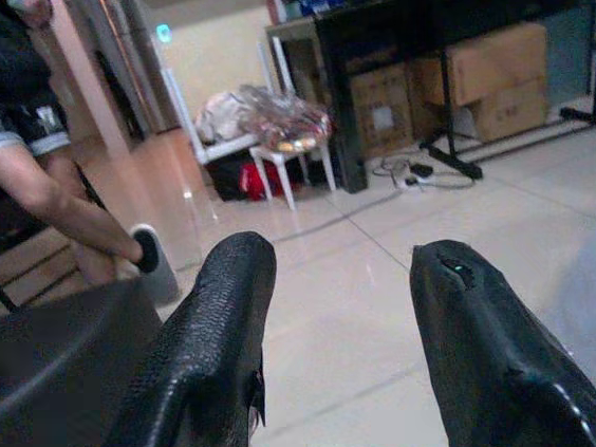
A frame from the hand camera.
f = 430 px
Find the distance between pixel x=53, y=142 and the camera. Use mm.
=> 1147 mm.
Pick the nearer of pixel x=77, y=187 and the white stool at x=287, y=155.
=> Pixel x=77, y=187.
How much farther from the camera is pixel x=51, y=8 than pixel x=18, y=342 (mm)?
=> 276 mm.
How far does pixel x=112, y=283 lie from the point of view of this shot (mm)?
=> 960 mm.
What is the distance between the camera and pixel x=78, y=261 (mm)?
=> 1225 mm.
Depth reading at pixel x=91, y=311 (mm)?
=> 885 mm.
